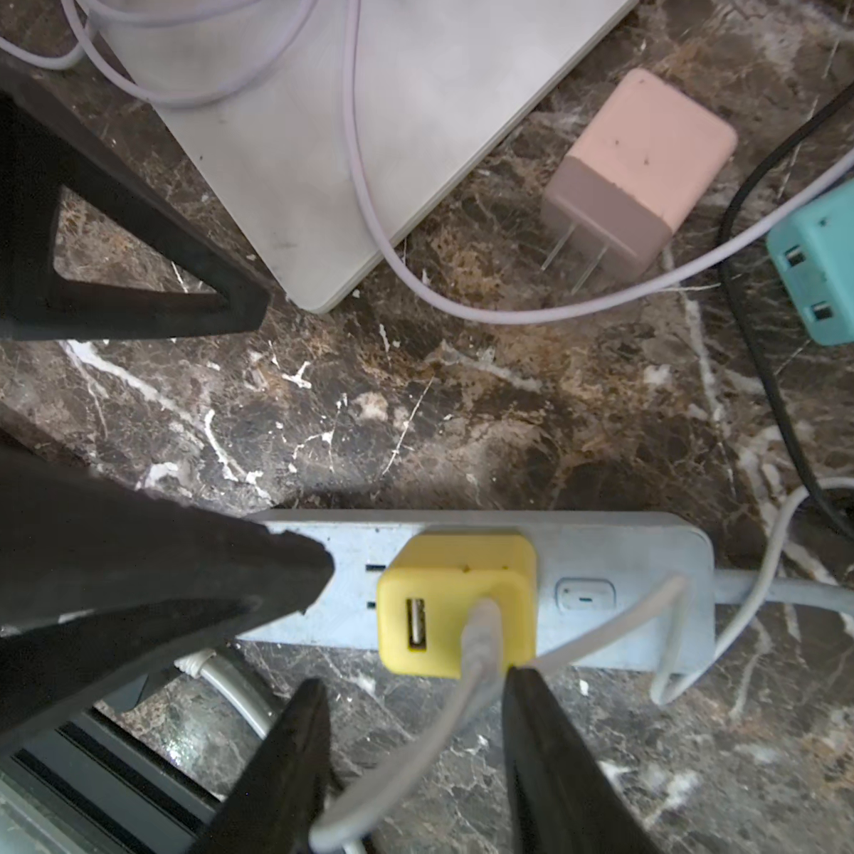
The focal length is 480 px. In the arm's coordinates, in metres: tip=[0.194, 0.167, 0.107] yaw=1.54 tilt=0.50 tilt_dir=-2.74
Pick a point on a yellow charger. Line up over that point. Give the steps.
Yellow charger: pixel (447, 571)
Spot straight below the gripper: (445, 640)
Error right in the image: about 0.001 m
Error up in the image: about 0.016 m
Image right, in the arm's axes = (cos(yaw), sin(yaw)) = (cos(1.54), sin(1.54)) = (0.031, 1.000)
Image up, in the arm's axes = (-sin(yaw), cos(yaw)) = (-1.000, 0.031)
Move = error right * image right + error up * image up = 0.001 * (0.031, 1.000) + 0.016 * (-1.000, 0.031) = (-0.016, 0.001) m
New position = tip + move = (0.194, 0.167) + (-0.016, 0.001) = (0.178, 0.168) m
Length of the move = sqrt((-0.016)^2 + 0.001^2) = 0.016 m
Lined up before moving (within 0.02 m)? 0.016 < 0.02, so yes
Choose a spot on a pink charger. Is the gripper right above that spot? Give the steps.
Pink charger: pixel (642, 164)
Spot straight below the gripper: (445, 640)
Error right in the image: about 0.053 m
Error up in the image: about 0.125 m
Image right, in the arm's axes = (cos(yaw), sin(yaw)) = (cos(1.54), sin(1.54)) = (0.031, 1.000)
Image up, in the arm's axes = (-sin(yaw), cos(yaw)) = (-1.000, 0.031)
Move = error right * image right + error up * image up = 0.053 * (0.031, 1.000) + 0.125 * (-1.000, 0.031) = (-0.123, 0.057) m
New position = tip + move = (0.194, 0.167) + (-0.123, 0.057) = (0.071, 0.224) m
Length of the move = sqrt((-0.123)^2 + 0.057^2) = 0.136 m
Lined up (within 0.02 m)? 0.136 >= 0.02, so no
